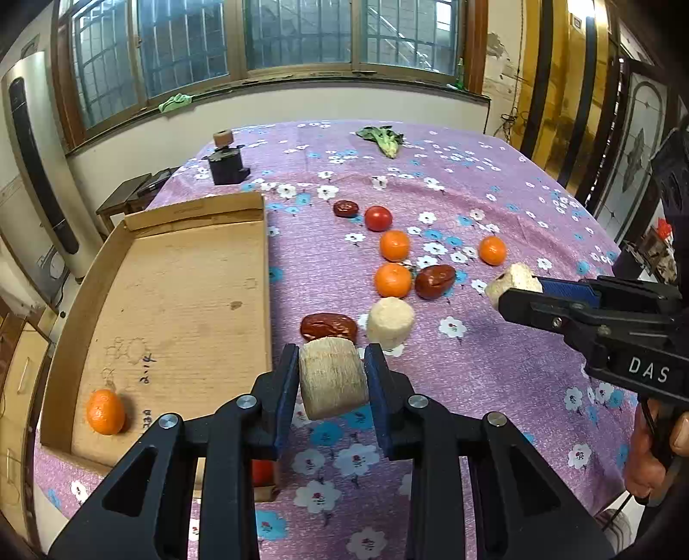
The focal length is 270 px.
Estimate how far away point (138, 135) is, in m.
1.076
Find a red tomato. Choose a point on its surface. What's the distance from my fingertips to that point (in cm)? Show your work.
Where the fingertips would meet: at (331, 352), depth ≈ 13.1 cm
Red tomato: at (377, 218), depth ≈ 28.8 cm
Ahead = object depth − fingertip depth = 28.8 − 13.1 = 15.7 cm
Right of the fingertips ≈ 5.1 cm
Down from the fingertips ≈ -10.6 cm
Distance = √(ahead² + right² + down²) = √(15.7² + 5.1² + (-10.6)²) = 19.6 cm
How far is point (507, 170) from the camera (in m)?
0.471
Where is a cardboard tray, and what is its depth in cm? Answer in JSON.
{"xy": [168, 323], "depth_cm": 20.5}
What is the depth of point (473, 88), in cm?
101.5
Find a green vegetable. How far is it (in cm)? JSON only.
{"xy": [388, 141], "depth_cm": 48.4}
